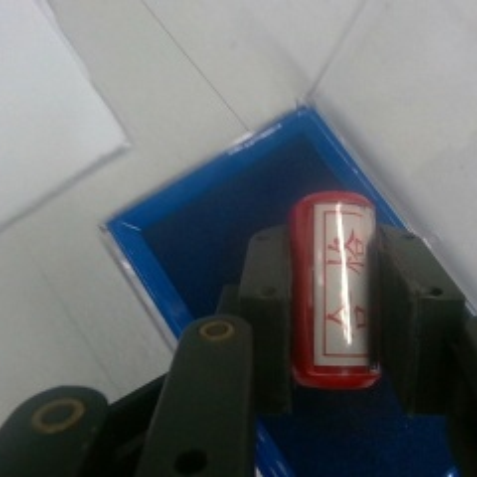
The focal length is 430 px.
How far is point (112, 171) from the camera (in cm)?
16.2
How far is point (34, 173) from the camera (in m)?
0.159
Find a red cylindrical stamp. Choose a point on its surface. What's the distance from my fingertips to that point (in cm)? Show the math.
Where the fingertips would meet: at (327, 263), depth ≈ 11.2 cm
Red cylindrical stamp: at (332, 217), depth ≈ 9.3 cm
Ahead = object depth − fingertip depth = 9.3 − 11.2 = -1.9 cm
Right of the fingertips ≈ 0.0 cm
Down from the fingertips ≈ -1.1 cm
Straight-line distance = √(ahead² + right² + down²) = √((-1.9)² + 0.0² + (-1.1)²) = 2.2 cm
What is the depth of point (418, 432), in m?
0.132
